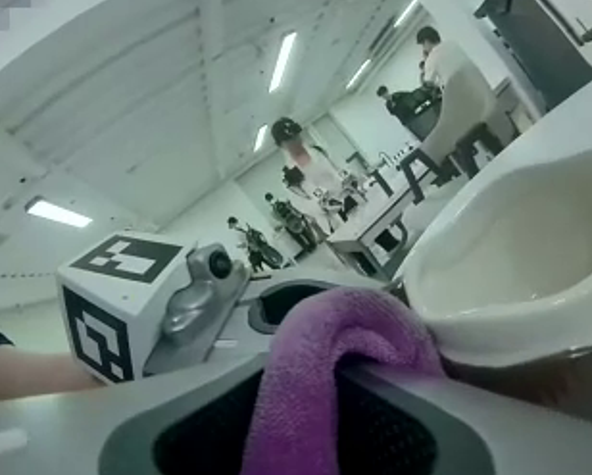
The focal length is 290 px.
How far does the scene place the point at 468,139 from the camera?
2.270 feet

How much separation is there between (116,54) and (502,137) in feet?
8.331

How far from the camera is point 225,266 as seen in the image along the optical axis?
0.197 m

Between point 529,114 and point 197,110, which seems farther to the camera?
point 197,110

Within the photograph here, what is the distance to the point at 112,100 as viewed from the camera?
2.243 meters

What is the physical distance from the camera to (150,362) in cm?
14.2

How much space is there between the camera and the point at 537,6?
103.9 cm

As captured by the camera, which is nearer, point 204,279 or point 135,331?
point 135,331

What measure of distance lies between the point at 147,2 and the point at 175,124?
216.4 cm

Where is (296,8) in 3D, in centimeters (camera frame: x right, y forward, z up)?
(-0.4, 280.4, 265.9)

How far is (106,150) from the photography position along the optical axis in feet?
9.326

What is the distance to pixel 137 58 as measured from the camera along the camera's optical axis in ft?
6.574

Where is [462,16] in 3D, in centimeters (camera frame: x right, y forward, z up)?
(131.8, 172.4, 173.5)

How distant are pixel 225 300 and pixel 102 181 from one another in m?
4.059

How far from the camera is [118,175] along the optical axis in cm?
349.1

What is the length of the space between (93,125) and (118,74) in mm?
636

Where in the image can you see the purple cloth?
(298, 472)

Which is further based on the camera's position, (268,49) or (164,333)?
(268,49)
